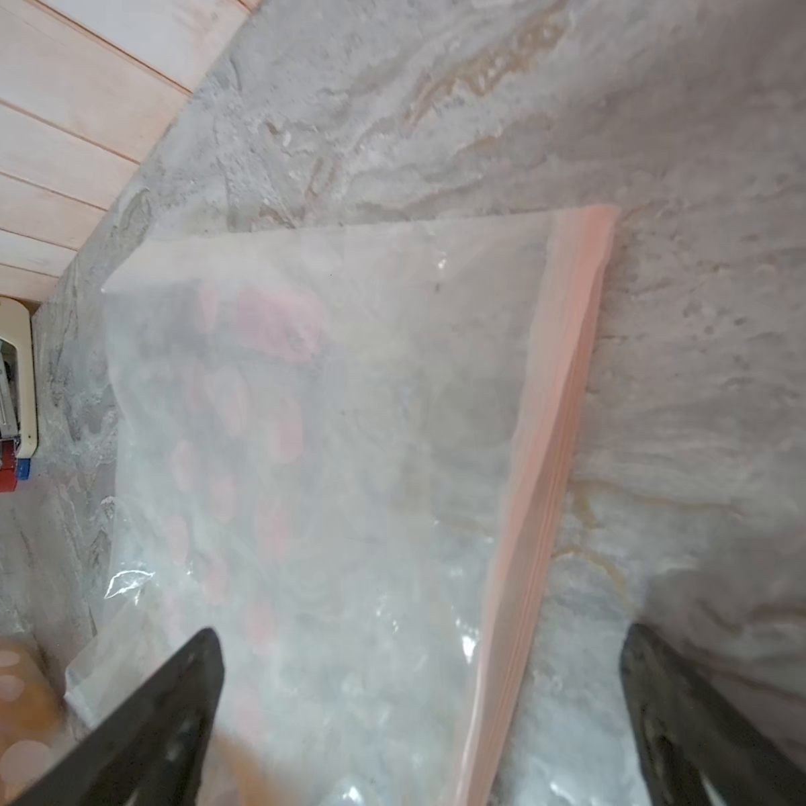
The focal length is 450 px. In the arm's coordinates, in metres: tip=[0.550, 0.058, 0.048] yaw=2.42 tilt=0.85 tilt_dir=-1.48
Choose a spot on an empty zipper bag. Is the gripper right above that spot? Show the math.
Empty zipper bag: pixel (330, 454)
Spot straight below the gripper: (503, 611)
Gap right in the image: about -0.069 m
Gap up in the image: about 0.036 m
Image right, in the arm's axes = (cos(yaw), sin(yaw)) = (cos(2.42), sin(2.42)) = (-0.751, 0.661)
Image up, in the arm's axes = (-sin(yaw), cos(yaw)) = (-0.661, -0.751)
Move = gap right * image right + gap up * image up = -0.069 * (-0.751, 0.661) + 0.036 * (-0.661, -0.751) = (0.028, -0.073) m
Target = tip + move = (0.550, 0.058) + (0.028, -0.073) = (0.578, -0.015) m
Length of the move = sqrt(0.028^2 + (-0.073)^2) = 0.078 m
Lined up (within 0.02 m)? 0.078 >= 0.02, so no
